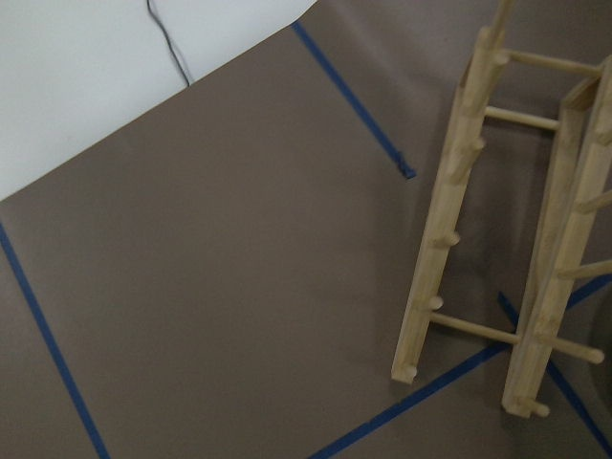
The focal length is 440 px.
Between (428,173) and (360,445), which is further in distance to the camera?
(428,173)

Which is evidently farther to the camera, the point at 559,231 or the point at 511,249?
the point at 511,249

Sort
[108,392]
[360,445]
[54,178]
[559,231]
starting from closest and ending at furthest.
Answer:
[559,231]
[360,445]
[108,392]
[54,178]

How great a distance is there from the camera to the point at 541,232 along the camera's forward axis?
1.357ft

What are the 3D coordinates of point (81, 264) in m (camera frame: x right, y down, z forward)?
(-0.234, 0.034, 0.462)

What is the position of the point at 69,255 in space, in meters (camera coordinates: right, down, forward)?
(-0.248, 0.026, 0.465)

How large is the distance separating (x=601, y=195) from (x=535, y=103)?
0.445ft

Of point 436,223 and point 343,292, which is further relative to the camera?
point 343,292

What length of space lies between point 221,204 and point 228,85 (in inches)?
5.18

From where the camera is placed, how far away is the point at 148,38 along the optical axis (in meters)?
0.610

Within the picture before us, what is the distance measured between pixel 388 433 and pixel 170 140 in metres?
0.366

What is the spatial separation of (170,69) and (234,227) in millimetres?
272

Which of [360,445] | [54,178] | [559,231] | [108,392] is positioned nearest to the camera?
[559,231]

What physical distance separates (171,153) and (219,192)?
0.069 meters

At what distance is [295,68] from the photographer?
47.7cm

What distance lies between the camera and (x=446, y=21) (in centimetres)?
47.0

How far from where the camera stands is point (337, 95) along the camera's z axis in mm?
468

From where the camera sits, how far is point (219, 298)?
17.46 inches

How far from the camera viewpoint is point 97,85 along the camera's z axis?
0.602 m

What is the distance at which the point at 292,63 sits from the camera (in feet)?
1.568

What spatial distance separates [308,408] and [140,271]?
0.217m

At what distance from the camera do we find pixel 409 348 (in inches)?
15.52

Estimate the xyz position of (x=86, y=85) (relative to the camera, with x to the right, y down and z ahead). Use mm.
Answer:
(-298, -198, 602)
